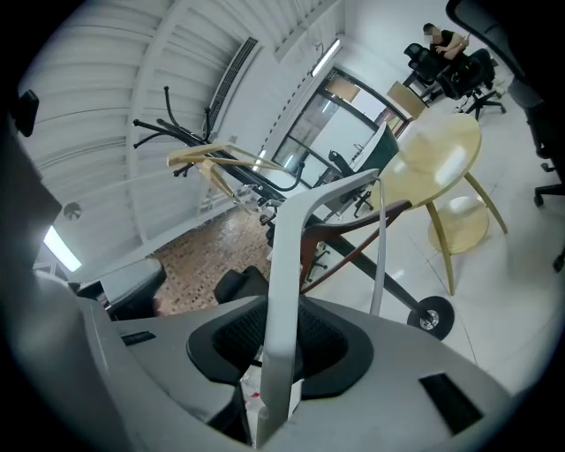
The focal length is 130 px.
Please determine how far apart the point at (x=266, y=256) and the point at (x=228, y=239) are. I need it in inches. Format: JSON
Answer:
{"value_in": 52.7}
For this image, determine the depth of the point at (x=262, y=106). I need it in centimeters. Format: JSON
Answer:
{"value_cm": 325.3}
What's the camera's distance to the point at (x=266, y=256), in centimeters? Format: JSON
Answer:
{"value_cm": 443.0}
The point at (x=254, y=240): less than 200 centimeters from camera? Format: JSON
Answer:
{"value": false}
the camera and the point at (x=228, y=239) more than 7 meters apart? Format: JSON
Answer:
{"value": false}
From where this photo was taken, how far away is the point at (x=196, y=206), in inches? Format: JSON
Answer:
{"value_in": 154.8}
